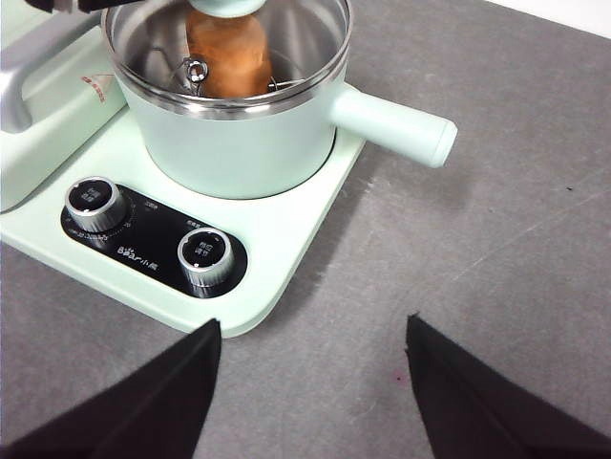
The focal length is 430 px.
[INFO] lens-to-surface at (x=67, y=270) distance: 285 mm
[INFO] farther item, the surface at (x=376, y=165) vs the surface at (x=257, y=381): the surface at (x=376, y=165)
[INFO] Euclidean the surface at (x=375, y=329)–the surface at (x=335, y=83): 182 mm
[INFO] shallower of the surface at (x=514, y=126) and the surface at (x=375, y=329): the surface at (x=375, y=329)
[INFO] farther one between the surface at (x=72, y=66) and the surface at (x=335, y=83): the surface at (x=72, y=66)
